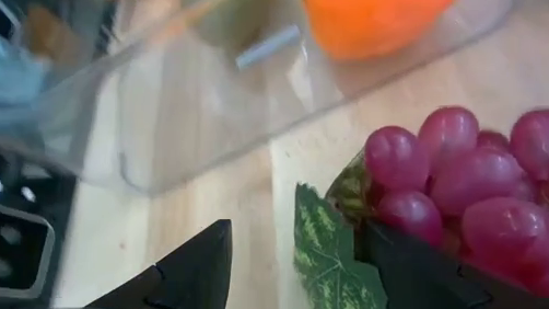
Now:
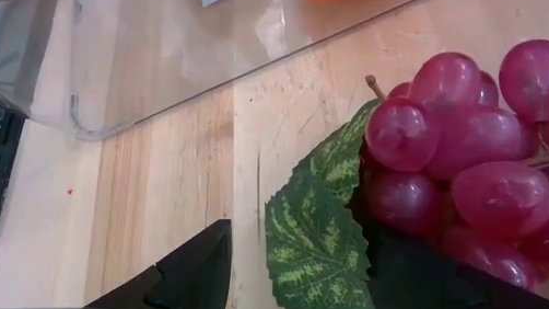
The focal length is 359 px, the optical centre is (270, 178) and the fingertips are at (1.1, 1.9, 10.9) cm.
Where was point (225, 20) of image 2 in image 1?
[260, 79]
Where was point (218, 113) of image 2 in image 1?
[257, 168]
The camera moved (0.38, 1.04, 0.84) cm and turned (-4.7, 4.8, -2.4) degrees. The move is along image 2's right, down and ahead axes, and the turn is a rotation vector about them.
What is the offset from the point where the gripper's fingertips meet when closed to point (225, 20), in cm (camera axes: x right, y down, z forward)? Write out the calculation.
Match in image 1: (260, 79)
Lens distortion: small
With the camera's turn undone = (260, 79) rotated by (4.7, -4.8, 2.4) degrees = (234, 45)
Parallax in y = 45 − 20 = 25 px
Pixels from centre = 45 − 178 = -133 px
Depth = (focal length × move down − pixels from centre × move ahead) / parallax = (359 × 1.04 − (-133) × 0.84) / 25 = (373.36 − (-111.72)) / 25 = 485.08 / 25 = 19.4 cm
Right of the camera = (x − centre x) × depth / focal length = (225 − 270) × 19.4 / 359 = -2.4 cm
Down from the camera = (y − centre y) × depth / focal length = (20 − 178) × 19.4 / 359 = -8.5 cm
Offset = (right, down, depth) − fingertips = (-2.4, -8.5, 19.4) − (1.1, 1.9, 10.9) = (-3.5, -10.4, 8.5) cm
Between the fingers? no
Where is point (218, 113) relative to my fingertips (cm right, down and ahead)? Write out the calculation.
Match in image 1: (257, 168)
Lens distortion: small
With the camera's turn undone = (257, 168) rotated by (4.7, -4.8, 2.4) degrees = (228, 137)
Parallax in y = 137 − 113 = 24 px
Pixels from centre = 137 − 178 = -41 px
Depth = (focal length × move down − pixels from centre × move ahead) / parallax = (359 × 1.04 − (-41) × 0.84) / 24 = (373.36 − (-34.44)) / 24 = 407.8 / 24 = 17.0 cm
Right of the camera = (x − centre x) × depth / focal length = (218 − 270) × 17.0 / 359 = -2.5 cm
Down from the camera = (y − centre y) × depth / focal length = (113 − 178) × 17.0 / 359 = -3.1 cm
Offset = (right, down, depth) − fingertips = (-2.5, -3.1, 17.0) − (1.1, 1.9, 10.9) = (-3.6, -5.0, 6.1) cm
Between the fingers? no
